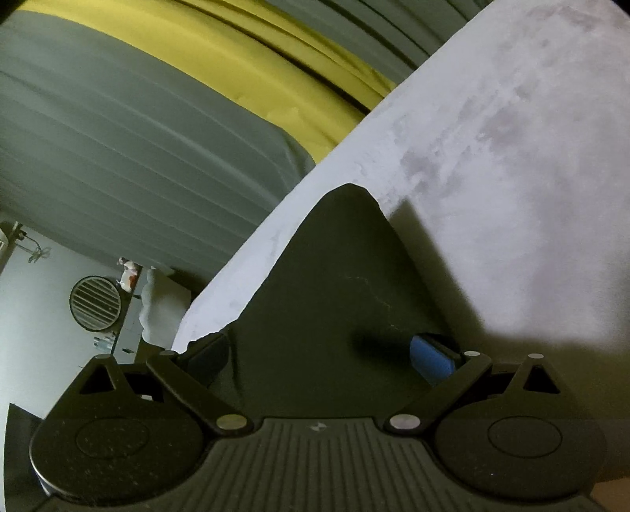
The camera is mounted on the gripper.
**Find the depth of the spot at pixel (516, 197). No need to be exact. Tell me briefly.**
Depth: 16 cm.

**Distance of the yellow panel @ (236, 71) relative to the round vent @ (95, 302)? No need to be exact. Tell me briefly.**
Just about 214 cm.

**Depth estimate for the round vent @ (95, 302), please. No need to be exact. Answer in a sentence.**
It's about 191 cm away.

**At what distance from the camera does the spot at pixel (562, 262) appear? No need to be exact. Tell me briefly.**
Roughly 12 cm from the viewpoint.

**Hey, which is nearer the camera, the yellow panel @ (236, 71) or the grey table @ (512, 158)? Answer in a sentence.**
The nearer one is the grey table.

